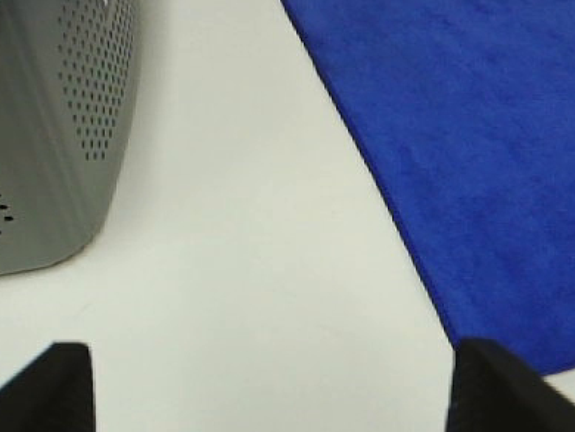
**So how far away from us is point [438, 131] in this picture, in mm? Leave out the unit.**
515

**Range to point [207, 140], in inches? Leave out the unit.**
20.6

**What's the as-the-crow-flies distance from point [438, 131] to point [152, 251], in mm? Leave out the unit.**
216

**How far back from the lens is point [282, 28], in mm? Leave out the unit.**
604

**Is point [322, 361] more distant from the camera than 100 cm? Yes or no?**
No

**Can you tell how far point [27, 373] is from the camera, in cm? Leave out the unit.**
10.3

